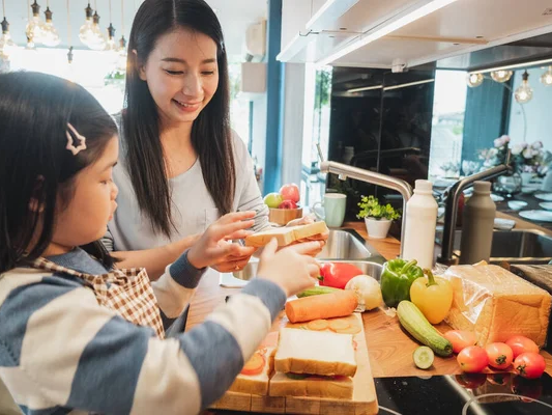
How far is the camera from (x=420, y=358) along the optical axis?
41.2 inches

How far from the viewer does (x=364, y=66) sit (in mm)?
2395

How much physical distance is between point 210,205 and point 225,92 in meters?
0.34

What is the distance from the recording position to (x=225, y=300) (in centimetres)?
140

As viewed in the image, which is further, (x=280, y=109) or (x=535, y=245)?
(x=280, y=109)

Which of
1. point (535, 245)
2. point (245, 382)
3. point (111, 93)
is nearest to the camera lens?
point (245, 382)

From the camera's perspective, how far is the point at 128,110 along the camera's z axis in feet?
4.47

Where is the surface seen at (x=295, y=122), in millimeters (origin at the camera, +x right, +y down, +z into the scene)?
(152, -650, 3731)

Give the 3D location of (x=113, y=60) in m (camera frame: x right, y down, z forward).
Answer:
(-1.36, -1.22, 4.06)

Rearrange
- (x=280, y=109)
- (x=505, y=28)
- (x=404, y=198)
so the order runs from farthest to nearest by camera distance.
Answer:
1. (x=280, y=109)
2. (x=404, y=198)
3. (x=505, y=28)

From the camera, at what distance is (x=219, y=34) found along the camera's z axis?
4.30ft

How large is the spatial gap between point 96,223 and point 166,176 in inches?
25.9

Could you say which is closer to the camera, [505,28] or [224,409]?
[224,409]

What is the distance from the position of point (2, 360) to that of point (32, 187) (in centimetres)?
22

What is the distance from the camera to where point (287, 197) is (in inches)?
107

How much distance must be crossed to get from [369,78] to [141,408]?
2124mm

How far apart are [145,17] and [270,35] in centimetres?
281

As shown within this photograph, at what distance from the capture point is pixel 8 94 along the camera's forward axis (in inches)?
25.2

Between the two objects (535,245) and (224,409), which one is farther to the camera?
(535,245)

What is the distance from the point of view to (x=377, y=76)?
241 centimetres

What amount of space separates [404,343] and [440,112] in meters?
1.54

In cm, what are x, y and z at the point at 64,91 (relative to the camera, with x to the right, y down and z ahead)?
(-29, -16, 67)

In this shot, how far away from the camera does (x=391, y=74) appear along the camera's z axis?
2391 mm
